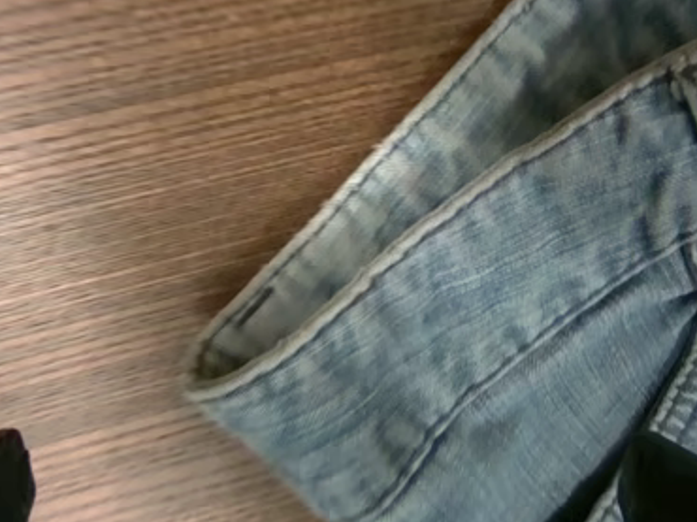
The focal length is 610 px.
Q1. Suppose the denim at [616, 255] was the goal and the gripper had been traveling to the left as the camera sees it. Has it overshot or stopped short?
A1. Overshot.

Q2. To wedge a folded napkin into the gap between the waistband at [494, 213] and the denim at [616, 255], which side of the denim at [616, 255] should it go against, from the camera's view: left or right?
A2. Left.

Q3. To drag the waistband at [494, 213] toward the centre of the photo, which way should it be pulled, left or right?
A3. Left.

